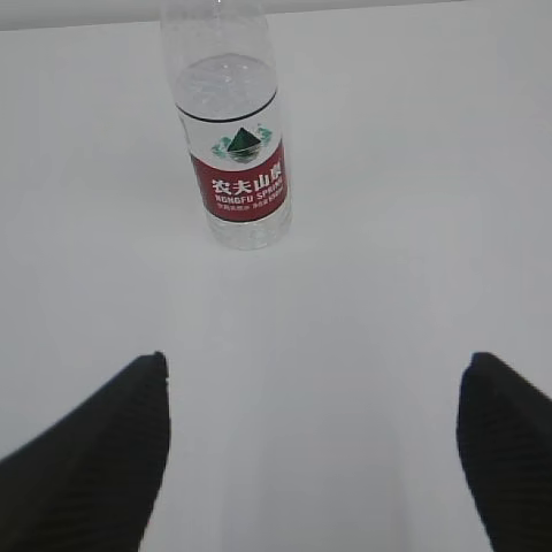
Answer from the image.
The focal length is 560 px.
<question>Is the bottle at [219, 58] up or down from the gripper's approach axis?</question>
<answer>up</answer>
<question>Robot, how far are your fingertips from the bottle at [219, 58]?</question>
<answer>9.1 inches</answer>
